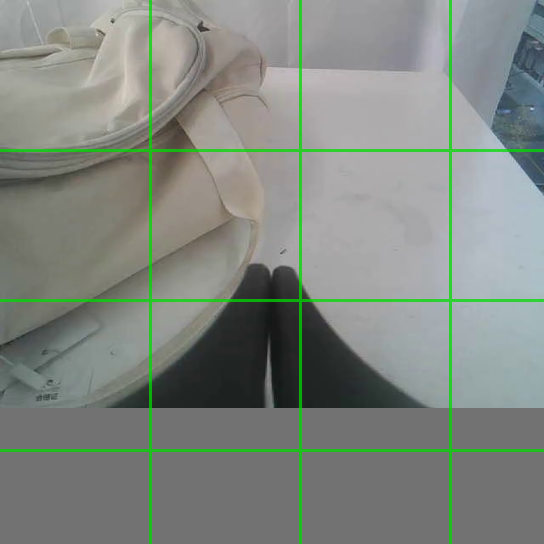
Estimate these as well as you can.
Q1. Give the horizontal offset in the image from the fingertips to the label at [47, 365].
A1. Left by 144 mm

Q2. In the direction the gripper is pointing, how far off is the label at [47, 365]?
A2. 117 mm

